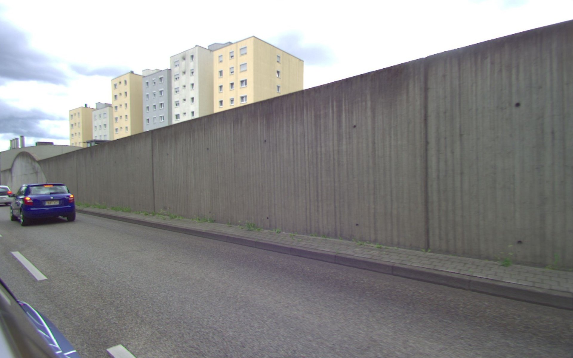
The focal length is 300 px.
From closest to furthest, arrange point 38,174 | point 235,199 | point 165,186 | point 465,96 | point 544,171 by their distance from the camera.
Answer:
point 544,171 → point 465,96 → point 235,199 → point 165,186 → point 38,174

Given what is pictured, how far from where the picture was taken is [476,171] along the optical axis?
4680 mm

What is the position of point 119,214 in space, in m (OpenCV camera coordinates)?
(-6.72, 1.47, 12.32)

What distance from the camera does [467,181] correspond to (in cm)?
473

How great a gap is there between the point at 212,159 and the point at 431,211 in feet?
20.8

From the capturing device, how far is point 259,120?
773 centimetres

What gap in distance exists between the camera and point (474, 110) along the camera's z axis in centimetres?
461

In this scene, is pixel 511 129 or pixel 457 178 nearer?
pixel 511 129

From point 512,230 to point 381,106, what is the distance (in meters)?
2.85

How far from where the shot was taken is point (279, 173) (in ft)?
24.1

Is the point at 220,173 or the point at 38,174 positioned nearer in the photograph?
the point at 220,173

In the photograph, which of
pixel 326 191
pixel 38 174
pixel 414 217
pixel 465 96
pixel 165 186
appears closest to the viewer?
pixel 465 96

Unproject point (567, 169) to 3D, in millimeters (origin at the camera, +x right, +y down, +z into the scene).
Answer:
(3798, -118, 3959)

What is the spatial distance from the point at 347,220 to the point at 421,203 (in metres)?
1.50

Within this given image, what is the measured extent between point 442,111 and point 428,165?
0.89 m

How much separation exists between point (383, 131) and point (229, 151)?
4552mm

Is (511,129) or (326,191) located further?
(326,191)

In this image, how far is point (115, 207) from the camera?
14482 mm

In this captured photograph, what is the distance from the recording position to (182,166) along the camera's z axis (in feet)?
33.9

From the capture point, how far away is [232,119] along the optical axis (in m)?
8.51

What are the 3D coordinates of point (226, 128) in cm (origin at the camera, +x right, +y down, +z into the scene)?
(-160, -141, 867)

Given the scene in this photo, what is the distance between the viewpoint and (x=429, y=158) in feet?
16.6

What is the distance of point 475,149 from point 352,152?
2.13 meters
